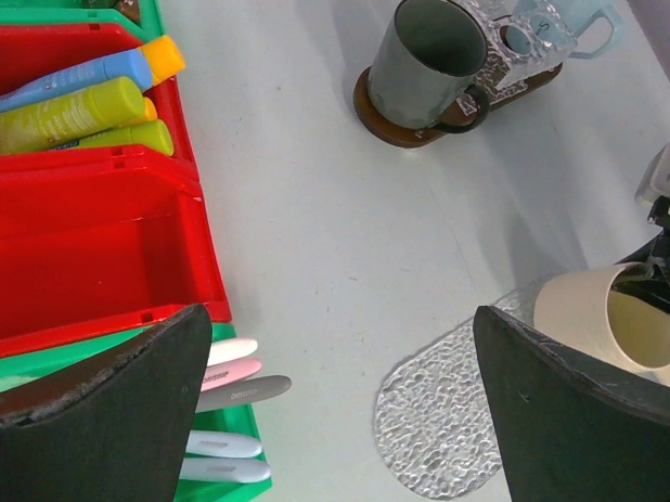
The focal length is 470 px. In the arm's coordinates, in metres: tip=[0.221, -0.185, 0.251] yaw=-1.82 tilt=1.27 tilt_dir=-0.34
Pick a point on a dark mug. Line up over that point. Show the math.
Dark mug: at (411, 71)
Going straight down, the gripper lands at: (269, 388)
Offset right in the image ≈ 0.100 m
Offset up in the image ≈ 0.257 m
Image right, in the arm's axes = (cos(yaw), sin(yaw)) = (cos(-1.82), sin(-1.82)) = (-0.247, -0.969)
Image up, in the arm's axes = (-sin(yaw), cos(yaw)) = (0.969, -0.247)
Move = offset right × image right + offset up × image up = 0.100 × (-0.247, -0.969) + 0.257 × (0.969, -0.247) = (0.224, -0.160) m
Target = tip + move = (0.221, -0.185) + (0.224, -0.160) = (0.445, -0.345) m
Length of the move = √(0.224² + (-0.160)²) = 0.275 m
Lined up before moving (within 0.02 m)? 0.275 ≥ 0.02, so no
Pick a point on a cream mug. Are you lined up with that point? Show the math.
Cream mug: at (600, 320)
Going straight down, the gripper lands at: (269, 388)
Offset right in the image ≈ 0.254 m
Offset up in the image ≈ 0.054 m
Image right, in the arm's axes = (cos(yaw), sin(yaw)) = (cos(-1.82), sin(-1.82)) = (-0.247, -0.969)
Image up, in the arm's axes = (-sin(yaw), cos(yaw)) = (0.969, -0.247)
Move = offset right × image right + offset up × image up = 0.254 × (-0.247, -0.969) + 0.054 × (0.969, -0.247) = (-0.010, -0.259) m
Target = tip + move = (0.221, -0.185) + (-0.010, -0.259) = (0.211, -0.444) m
Length of the move = √((-0.010)² + (-0.259)²) = 0.259 m
Lined up (within 0.02 m)? 0.259 ≥ 0.02, so no
